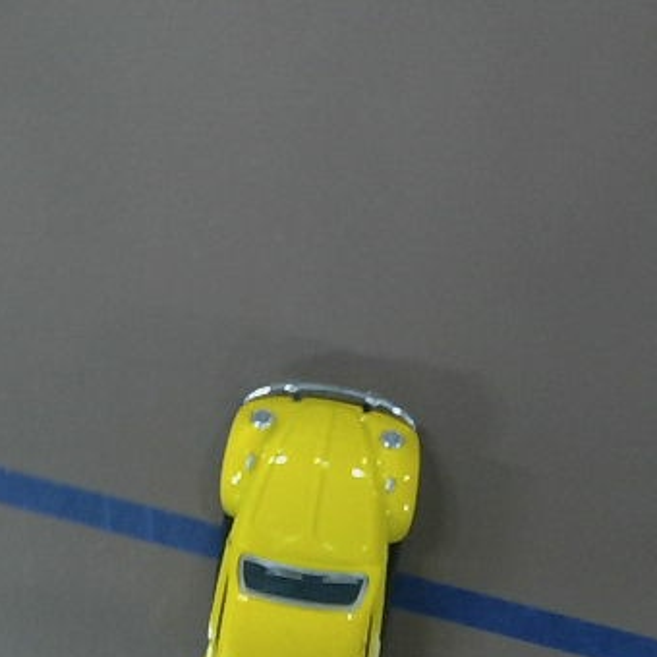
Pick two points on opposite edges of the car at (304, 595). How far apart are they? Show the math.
True size: about 4.0 cm
Edge pixels: (216, 581), (382, 608)
Size in the image = sqrt((382 - 216)^2 + (608 - 581)^2) = 168 px
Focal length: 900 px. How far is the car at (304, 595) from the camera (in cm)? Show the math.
Distance = focal length * true size / size in the image = 900 * 4.0 / 168 = 21.4 cm
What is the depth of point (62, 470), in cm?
24.3
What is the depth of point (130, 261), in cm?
22.9
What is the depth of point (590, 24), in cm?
20.9
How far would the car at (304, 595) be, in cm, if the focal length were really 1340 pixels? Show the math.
Distance = focal length * true size / size in the image = 1340 * 4.0 / 168 = 31.9 cm
